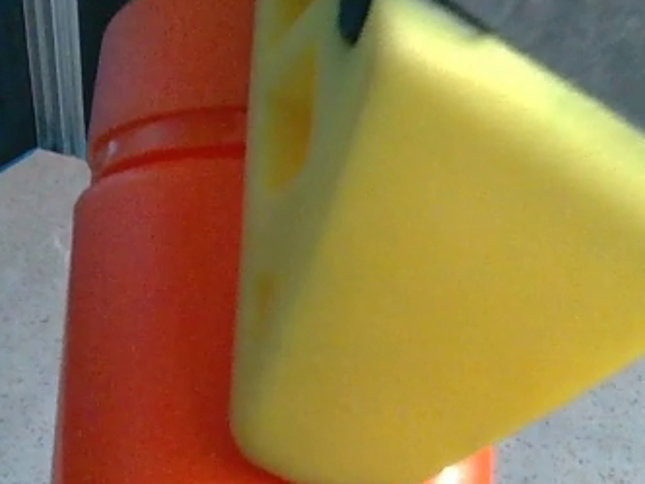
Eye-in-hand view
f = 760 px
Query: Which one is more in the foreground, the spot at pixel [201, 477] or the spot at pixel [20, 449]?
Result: spot at pixel [201, 477]
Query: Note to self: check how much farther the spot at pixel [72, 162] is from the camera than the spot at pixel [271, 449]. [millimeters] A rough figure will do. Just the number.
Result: 691
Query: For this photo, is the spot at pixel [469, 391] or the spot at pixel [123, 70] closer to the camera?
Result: spot at pixel [469, 391]
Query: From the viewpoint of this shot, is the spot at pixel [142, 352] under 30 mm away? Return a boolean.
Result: False
